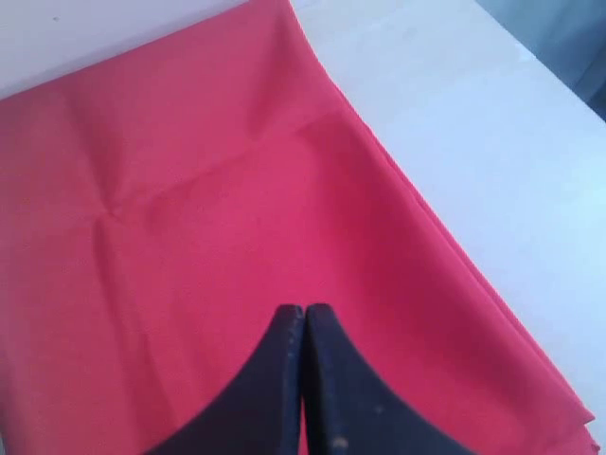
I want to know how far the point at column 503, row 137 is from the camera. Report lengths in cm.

36.2

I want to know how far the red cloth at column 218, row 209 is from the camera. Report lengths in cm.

33.6

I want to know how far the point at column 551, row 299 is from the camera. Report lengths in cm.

30.7

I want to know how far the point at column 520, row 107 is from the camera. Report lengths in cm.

37.4

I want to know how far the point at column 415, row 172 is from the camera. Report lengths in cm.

35.1

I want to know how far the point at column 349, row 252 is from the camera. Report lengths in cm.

31.8

